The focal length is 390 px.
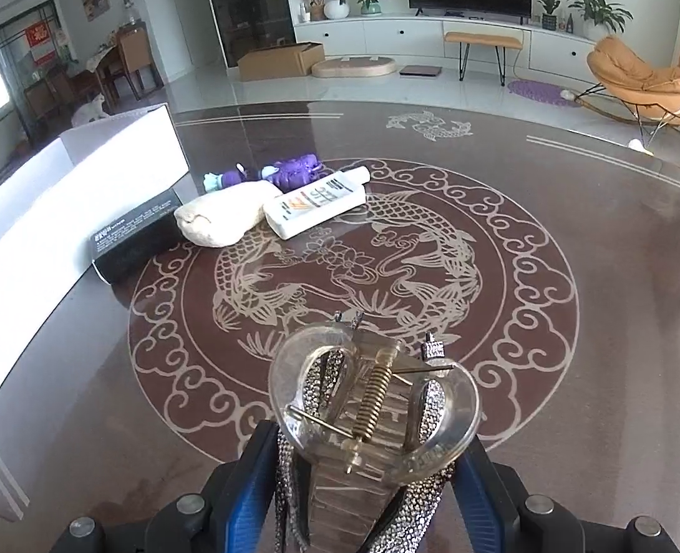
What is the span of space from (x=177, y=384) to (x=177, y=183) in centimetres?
30.6

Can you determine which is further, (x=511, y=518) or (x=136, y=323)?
(x=136, y=323)

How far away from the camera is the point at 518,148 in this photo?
396 mm

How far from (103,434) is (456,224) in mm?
314

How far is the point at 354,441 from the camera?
0.259 ft

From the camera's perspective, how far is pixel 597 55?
135.9 centimetres

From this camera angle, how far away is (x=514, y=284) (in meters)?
0.252

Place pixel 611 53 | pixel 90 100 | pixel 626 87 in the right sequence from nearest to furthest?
pixel 626 87, pixel 611 53, pixel 90 100

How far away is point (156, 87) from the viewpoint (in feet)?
12.005

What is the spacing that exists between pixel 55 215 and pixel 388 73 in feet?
8.372

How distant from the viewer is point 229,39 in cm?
296.9

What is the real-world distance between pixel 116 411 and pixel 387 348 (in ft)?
0.740

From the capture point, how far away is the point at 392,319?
0.806 feet

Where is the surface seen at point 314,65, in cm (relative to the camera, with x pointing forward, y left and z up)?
(260.1, 21.2, 160.8)

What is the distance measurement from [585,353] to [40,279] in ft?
1.549

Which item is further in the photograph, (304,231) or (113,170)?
(113,170)

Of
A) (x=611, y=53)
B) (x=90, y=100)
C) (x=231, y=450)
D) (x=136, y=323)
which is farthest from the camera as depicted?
(x=90, y=100)

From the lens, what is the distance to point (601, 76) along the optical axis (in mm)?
1301

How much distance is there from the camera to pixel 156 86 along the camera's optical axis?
3.654 metres

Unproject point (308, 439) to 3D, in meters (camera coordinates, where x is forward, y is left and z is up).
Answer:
(0.079, 0.007, -0.035)

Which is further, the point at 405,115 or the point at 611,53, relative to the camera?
the point at 611,53

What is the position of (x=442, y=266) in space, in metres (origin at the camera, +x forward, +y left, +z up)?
(0.274, -0.075, 0.008)

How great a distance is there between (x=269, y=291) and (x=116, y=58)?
14.466 ft
